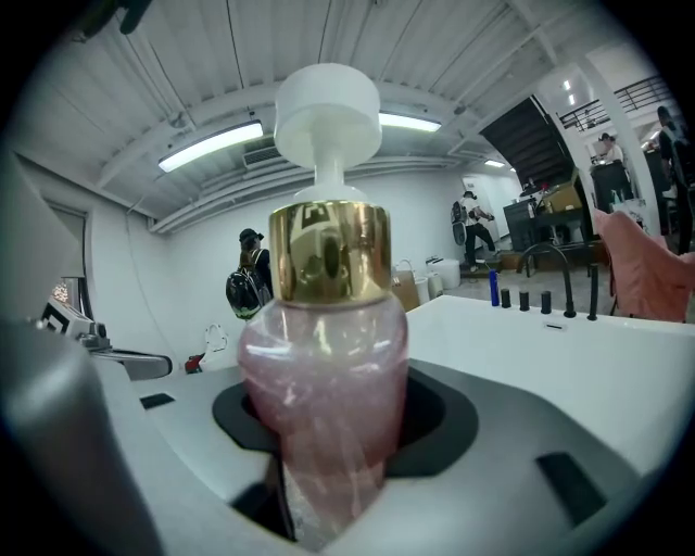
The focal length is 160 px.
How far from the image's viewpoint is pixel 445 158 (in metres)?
2.936

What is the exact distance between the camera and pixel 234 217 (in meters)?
2.331

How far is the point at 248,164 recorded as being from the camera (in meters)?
1.767

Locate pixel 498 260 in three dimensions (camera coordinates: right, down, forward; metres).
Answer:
(2.917, -0.295, 2.495)

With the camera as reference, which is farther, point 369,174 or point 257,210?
point 369,174

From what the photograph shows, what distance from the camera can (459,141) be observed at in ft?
7.728

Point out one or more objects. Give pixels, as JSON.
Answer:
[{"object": "bottle", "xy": [324, 383]}]

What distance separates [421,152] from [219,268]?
4400 mm

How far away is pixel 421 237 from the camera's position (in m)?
3.248

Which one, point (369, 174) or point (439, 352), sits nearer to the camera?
point (439, 352)

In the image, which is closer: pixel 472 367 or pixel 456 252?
pixel 472 367

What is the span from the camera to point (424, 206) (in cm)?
330.4

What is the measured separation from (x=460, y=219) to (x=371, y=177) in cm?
201.8

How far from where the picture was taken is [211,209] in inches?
83.02

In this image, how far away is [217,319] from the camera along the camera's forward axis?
2176mm

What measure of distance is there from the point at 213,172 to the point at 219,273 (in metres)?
1.596

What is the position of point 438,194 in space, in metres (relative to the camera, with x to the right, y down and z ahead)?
(2.182, -1.946, 3.438)

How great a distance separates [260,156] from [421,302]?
317.7cm
